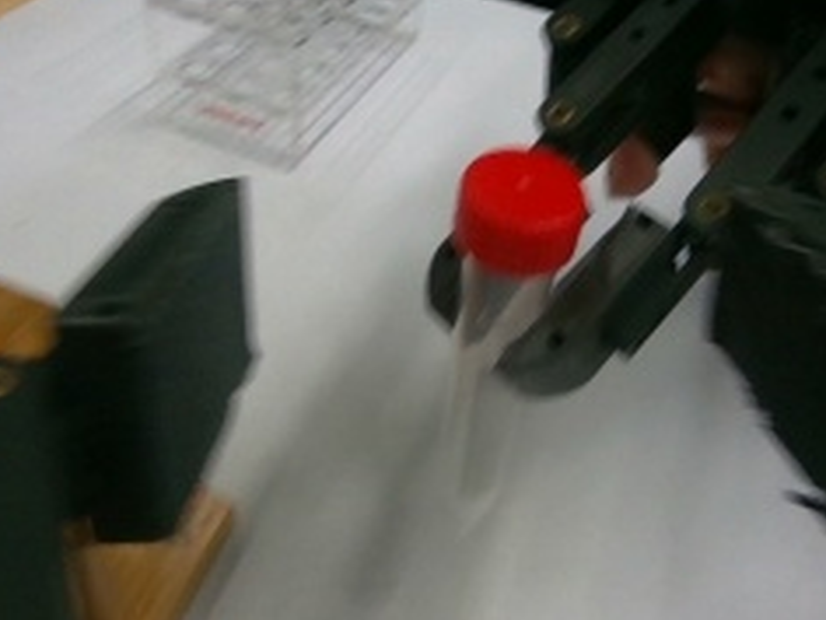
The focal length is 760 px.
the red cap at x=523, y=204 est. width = 2 centimeters
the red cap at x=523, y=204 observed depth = 12 centimeters
